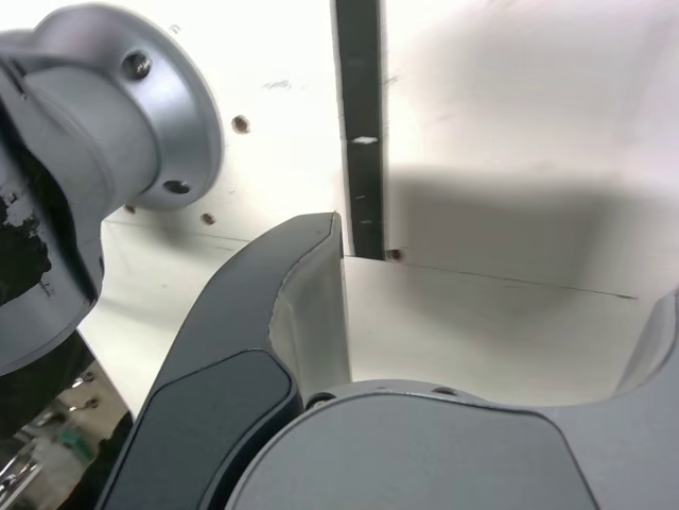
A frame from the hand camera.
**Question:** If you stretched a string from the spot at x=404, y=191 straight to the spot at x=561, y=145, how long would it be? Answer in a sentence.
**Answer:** distance from the spot at x=404, y=191 to the spot at x=561, y=145 is roughly 68 millimetres

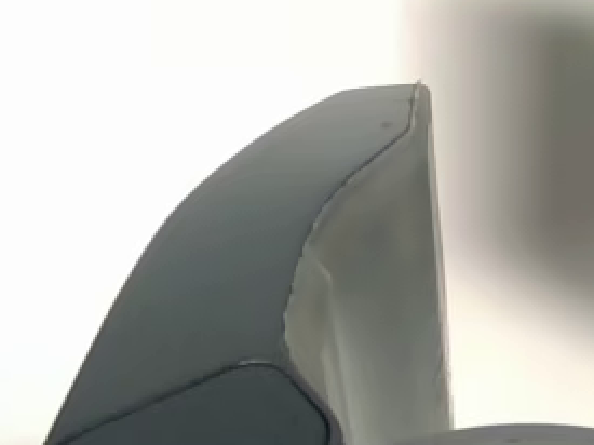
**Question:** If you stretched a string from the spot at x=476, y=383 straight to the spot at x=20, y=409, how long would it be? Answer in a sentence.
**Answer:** distance from the spot at x=476, y=383 to the spot at x=20, y=409 is roughly 189 millimetres

